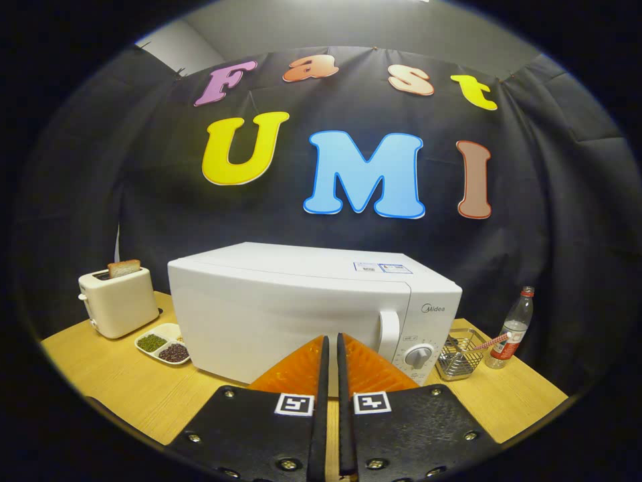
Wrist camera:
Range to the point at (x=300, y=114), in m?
0.615m

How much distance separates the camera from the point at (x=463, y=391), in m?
0.240m

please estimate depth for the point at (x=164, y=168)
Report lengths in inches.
25.8in

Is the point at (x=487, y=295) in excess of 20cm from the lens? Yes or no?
yes

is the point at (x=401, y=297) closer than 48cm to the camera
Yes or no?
yes

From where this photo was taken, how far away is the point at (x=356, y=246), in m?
0.596m

